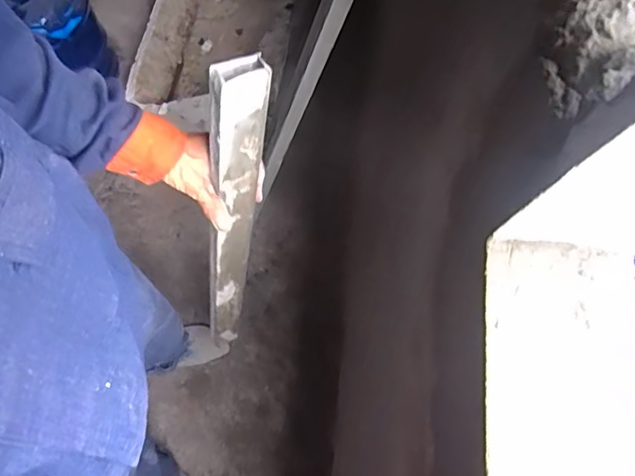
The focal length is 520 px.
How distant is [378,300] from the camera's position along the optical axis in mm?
1330

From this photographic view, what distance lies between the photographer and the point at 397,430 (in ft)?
4.117

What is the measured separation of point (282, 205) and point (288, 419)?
1.825 ft

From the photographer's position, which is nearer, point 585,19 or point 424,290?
point 585,19

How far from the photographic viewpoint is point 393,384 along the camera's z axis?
4.219ft

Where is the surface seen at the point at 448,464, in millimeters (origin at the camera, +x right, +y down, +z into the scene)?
(288, 502, 1197)

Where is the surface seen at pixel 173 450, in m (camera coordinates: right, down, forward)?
(-0.348, 0.515, 1.232)

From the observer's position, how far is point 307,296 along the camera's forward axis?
136.5cm

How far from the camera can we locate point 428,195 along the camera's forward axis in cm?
124.7

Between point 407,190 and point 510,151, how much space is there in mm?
254

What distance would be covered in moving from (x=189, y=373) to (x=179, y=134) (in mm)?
906

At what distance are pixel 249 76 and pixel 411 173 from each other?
844 mm

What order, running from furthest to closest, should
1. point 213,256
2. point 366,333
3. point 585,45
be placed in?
point 366,333 > point 213,256 > point 585,45

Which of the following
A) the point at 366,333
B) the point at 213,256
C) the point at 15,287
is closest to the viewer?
the point at 15,287

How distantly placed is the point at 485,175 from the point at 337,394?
62.5 centimetres

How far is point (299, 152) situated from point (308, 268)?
310 mm

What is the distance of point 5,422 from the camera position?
0.760 ft

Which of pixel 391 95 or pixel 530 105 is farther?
pixel 391 95

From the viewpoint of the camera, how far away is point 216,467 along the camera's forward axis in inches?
48.69

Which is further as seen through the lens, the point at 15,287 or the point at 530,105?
the point at 530,105

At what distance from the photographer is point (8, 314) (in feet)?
0.770

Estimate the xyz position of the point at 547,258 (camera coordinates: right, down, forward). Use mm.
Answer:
(183, 16, 438)

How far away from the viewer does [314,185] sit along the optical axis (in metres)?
1.384
